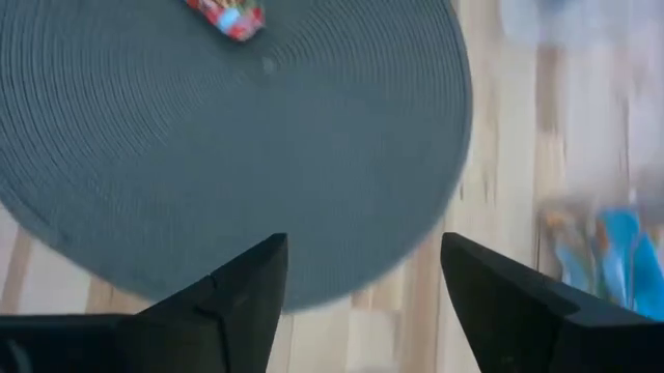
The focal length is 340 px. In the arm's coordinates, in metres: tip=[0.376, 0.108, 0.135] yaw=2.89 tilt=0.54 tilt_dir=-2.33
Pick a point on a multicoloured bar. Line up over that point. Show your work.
Multicoloured bar: at (226, 16)
Where the gripper would land: (290, 231)
Gap right in the picture ≈ -0.052 m
Gap up in the picture ≈ 0.154 m
Picture right, in the arm's axes = (cos(yaw), sin(yaw)) = (cos(2.89), sin(2.89)) = (-0.969, 0.249)
Picture up, in the arm's axes = (-sin(yaw), cos(yaw)) = (-0.249, -0.969)
Move = gap right × picture right + gap up × picture up = -0.052 × (-0.969, 0.249) + 0.154 × (-0.249, -0.969) = (0.012, -0.162) m
Goal = tip + move = (0.376, 0.108) + (0.012, -0.162) = (0.388, -0.054) m
Distance to move = √(0.012² + (-0.162)²) = 0.162 m
Lined up already (within 0.02 m)? 0.162 ≥ 0.02, so no
